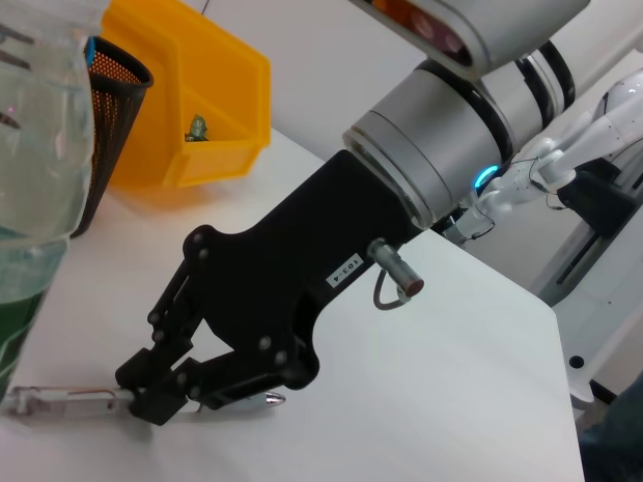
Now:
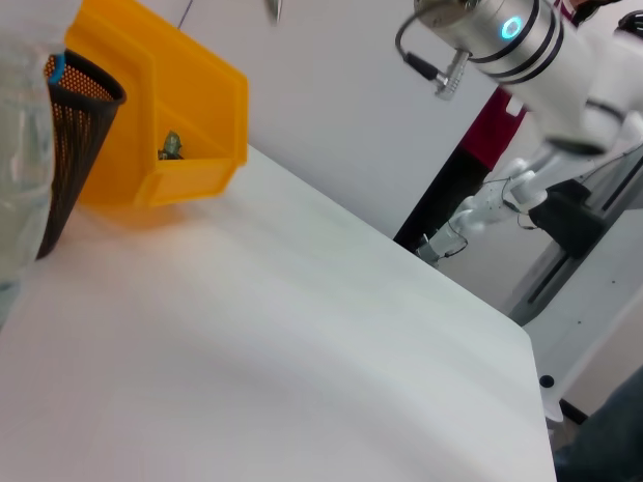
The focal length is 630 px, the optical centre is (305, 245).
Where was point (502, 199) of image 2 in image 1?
[530, 179]
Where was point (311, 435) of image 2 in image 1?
[335, 402]
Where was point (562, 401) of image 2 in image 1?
[592, 382]
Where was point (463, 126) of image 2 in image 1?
hidden
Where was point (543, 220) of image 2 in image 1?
[572, 200]
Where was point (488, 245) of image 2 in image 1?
[516, 226]
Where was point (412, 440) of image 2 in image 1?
[433, 408]
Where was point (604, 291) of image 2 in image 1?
[634, 271]
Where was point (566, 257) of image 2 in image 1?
[596, 237]
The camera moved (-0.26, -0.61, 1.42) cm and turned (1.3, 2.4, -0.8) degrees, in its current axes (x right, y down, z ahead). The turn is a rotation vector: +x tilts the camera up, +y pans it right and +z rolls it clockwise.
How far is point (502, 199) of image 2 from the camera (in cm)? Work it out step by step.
Same point in image 1: (530, 179)
Lens distortion: small
With the camera's turn undone = (530, 179) rotated by (-1.3, -2.4, 0.8) degrees = (501, 197)
Disparity in y = 197 - 199 = -2 px, too small to triangulate
Depth by eye ~ 193.3 cm
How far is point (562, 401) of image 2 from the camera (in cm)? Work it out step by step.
Same point in image 1: (592, 382)
Lens distortion: small
With the camera's turn undone = (592, 382) rotated by (-1.3, -2.4, 0.8) degrees = (560, 398)
Disparity in y = 398 - 401 = -3 px, too small to triangulate
Depth by eye ~ 294.8 cm
